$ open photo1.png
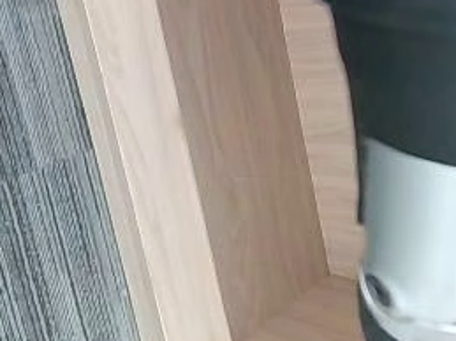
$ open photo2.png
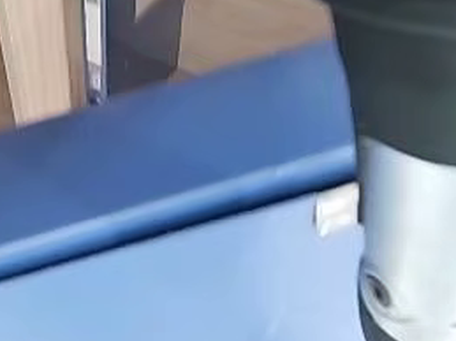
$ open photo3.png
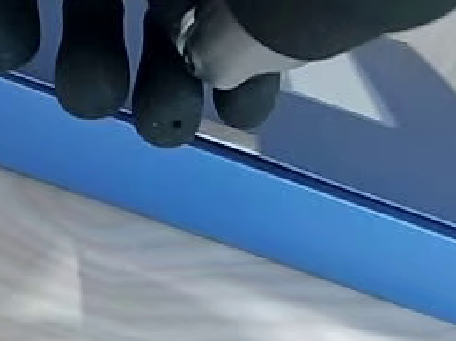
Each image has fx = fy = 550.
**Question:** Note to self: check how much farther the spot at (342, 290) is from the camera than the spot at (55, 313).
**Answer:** ~6.4 cm

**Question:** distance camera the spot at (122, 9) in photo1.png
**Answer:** ~65.3 cm

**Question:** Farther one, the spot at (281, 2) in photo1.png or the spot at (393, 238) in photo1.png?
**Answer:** The spot at (281, 2) in photo1.png

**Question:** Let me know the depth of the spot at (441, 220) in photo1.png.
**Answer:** ~7.9 cm

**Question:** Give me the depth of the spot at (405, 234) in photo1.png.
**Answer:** ~8.4 cm

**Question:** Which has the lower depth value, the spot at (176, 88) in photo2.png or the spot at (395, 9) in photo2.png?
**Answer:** The spot at (395, 9) in photo2.png

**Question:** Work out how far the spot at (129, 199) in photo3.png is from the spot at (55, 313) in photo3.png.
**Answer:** ~5.7 cm

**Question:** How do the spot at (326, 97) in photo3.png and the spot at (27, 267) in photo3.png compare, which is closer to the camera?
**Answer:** The spot at (27, 267) in photo3.png

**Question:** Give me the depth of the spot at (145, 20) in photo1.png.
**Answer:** ~67.6 cm

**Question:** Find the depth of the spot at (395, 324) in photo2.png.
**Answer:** ~9.8 cm

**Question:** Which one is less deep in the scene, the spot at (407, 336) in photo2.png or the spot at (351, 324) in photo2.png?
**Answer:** The spot at (407, 336) in photo2.png

